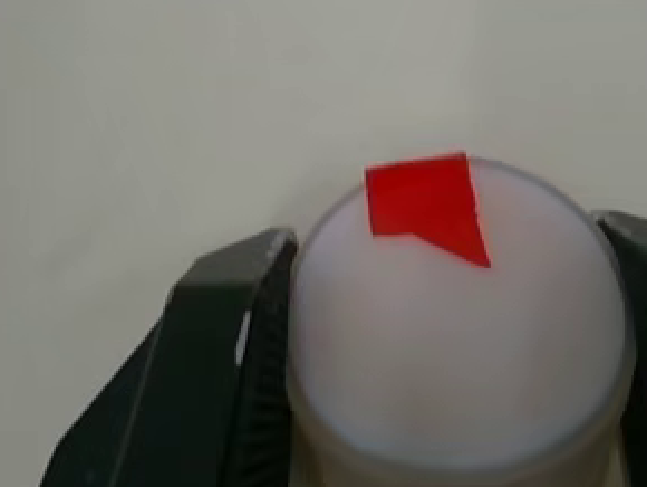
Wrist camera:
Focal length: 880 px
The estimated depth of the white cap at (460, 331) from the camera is 8 cm.
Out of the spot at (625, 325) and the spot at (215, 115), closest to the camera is the spot at (625, 325).
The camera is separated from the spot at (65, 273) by 11 cm.
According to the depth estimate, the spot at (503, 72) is 13 cm from the camera.
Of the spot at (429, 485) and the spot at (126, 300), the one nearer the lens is the spot at (429, 485).
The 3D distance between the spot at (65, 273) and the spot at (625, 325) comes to 7 cm.
